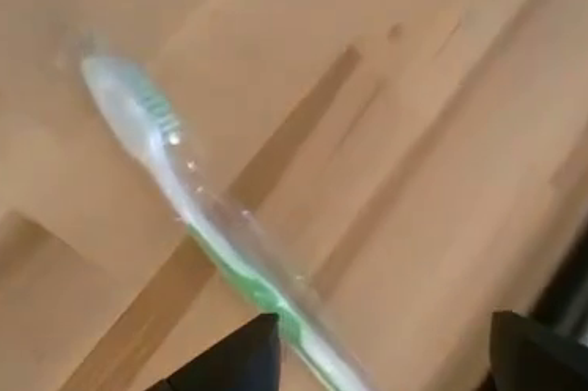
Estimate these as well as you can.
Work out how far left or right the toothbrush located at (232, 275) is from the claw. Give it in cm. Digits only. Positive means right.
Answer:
-4.7
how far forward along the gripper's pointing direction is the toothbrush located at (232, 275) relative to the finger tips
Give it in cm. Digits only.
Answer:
5.4
